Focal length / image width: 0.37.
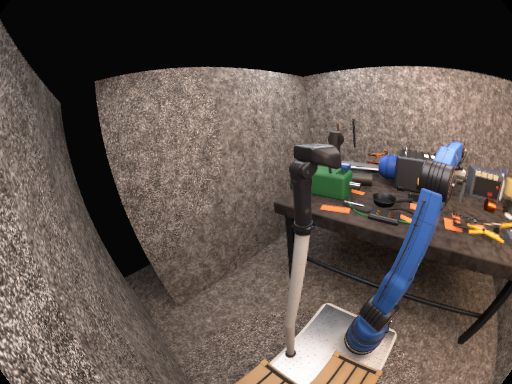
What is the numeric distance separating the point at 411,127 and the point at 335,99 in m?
0.917

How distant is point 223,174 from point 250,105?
2.190 ft

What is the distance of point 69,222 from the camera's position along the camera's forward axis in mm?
547

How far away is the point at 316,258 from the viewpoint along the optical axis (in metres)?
1.752

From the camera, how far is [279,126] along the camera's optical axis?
6.116 ft

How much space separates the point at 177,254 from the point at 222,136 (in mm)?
995

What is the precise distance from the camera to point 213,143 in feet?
4.548

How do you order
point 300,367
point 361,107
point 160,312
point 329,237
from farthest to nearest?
point 329,237 → point 361,107 → point 160,312 → point 300,367

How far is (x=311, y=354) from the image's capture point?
2.287ft

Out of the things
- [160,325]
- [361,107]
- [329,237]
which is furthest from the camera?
[329,237]

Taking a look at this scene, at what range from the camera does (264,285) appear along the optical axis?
5.073 ft

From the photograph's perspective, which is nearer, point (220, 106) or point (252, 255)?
point (220, 106)

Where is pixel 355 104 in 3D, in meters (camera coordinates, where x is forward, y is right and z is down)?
(1.709, 1.092, -0.961)

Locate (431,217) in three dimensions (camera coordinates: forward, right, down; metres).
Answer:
(0.395, 0.540, 0.078)

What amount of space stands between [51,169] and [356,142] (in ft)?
8.311

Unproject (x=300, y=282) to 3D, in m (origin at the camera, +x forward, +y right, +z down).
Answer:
(0.506, 0.133, 0.270)

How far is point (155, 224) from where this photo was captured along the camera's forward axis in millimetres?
1171

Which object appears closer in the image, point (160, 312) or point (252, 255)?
point (160, 312)

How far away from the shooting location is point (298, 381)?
0.563 meters

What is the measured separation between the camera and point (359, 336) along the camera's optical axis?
58.3 centimetres

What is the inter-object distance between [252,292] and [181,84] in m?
1.752

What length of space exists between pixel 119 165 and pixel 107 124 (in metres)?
0.270

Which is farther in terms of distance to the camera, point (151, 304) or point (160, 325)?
point (151, 304)
